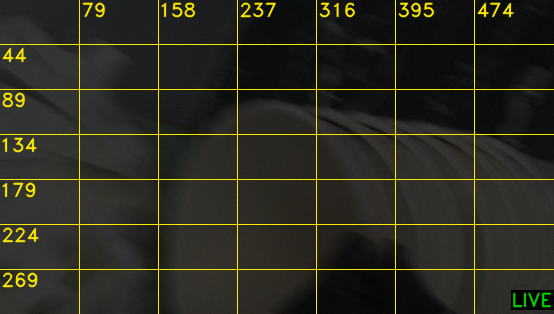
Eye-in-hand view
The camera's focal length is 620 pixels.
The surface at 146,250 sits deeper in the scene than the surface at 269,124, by 2.7 inches.
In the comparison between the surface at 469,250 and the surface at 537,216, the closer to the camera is the surface at 469,250.
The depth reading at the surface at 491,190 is 7.4 inches.
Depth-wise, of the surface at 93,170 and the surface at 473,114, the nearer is the surface at 93,170.
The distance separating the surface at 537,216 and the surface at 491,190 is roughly 1.0 inches.
